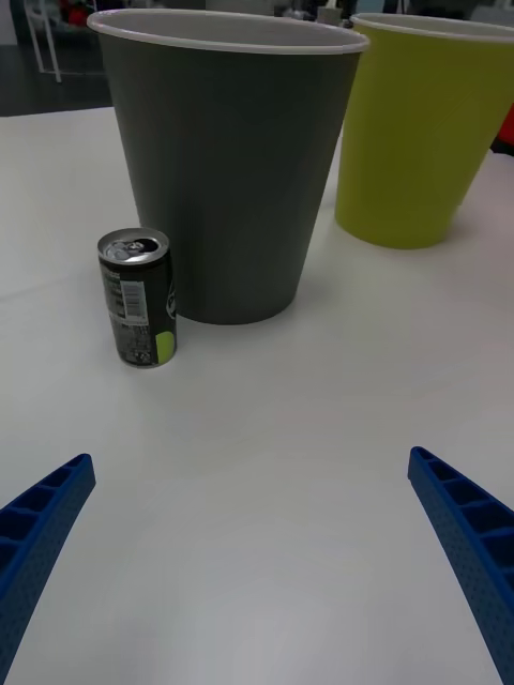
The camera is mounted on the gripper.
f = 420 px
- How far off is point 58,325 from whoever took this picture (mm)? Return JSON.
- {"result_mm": 391}
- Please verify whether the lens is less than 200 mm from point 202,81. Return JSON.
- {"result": false}
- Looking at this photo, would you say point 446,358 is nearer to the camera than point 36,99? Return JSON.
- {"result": true}
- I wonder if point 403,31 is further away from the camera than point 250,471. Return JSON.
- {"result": true}
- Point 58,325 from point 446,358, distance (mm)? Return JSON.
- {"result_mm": 363}
